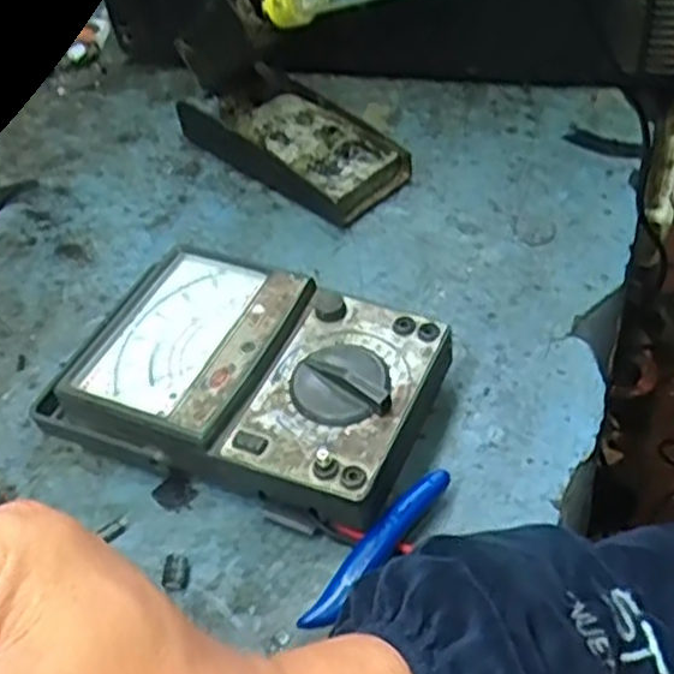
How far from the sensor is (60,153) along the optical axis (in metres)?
0.629

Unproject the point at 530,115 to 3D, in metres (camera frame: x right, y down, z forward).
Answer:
(0.136, -0.155, 0.591)

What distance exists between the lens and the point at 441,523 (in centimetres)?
39.4

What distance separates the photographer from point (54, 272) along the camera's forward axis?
0.541m

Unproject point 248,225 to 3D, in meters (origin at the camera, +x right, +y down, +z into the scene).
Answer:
(-0.057, -0.072, 0.545)

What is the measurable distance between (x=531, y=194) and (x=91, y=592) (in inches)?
15.86

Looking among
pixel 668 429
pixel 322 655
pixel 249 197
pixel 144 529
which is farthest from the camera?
pixel 668 429

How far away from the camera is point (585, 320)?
0.458 meters

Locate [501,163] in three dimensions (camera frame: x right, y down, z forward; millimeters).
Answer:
(110, -115, 562)

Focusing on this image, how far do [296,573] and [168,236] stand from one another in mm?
253

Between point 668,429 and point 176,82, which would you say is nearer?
point 176,82

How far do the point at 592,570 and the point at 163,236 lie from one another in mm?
359

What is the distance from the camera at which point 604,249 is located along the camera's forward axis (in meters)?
0.493

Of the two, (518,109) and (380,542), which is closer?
(380,542)

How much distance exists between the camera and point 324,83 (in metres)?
0.637

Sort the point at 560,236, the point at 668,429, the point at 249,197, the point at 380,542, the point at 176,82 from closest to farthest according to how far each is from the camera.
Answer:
the point at 380,542 < the point at 560,236 < the point at 249,197 < the point at 176,82 < the point at 668,429

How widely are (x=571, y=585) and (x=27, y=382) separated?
32.5 cm

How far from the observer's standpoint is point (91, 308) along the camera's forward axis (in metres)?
0.515

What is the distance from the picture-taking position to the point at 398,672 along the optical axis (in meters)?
0.244

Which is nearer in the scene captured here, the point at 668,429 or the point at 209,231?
the point at 209,231

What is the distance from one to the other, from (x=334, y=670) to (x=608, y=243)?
33.5 centimetres

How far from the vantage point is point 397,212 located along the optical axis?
538 mm

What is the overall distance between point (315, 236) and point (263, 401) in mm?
164
